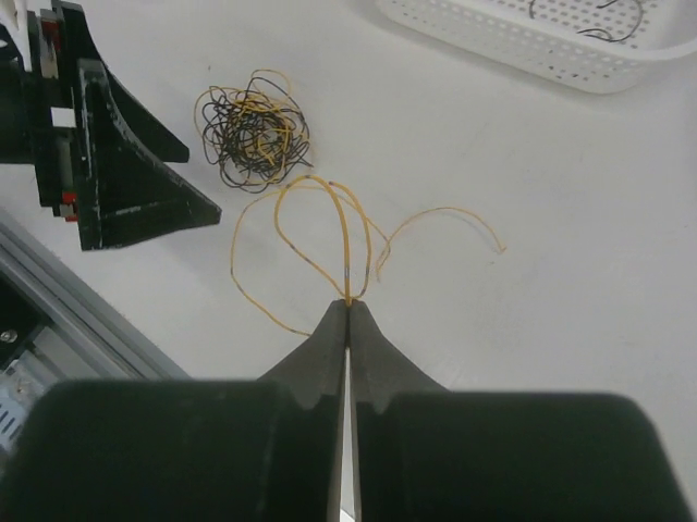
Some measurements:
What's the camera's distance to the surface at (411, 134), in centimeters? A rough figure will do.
around 44 centimeters
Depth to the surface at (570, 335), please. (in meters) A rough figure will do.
around 0.38 meters
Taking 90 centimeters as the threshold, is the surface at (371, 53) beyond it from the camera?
no
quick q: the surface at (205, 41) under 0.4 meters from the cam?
no
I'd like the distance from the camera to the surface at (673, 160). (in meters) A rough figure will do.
around 0.40 meters
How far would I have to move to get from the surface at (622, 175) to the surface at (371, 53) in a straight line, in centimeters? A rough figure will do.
around 29 centimeters
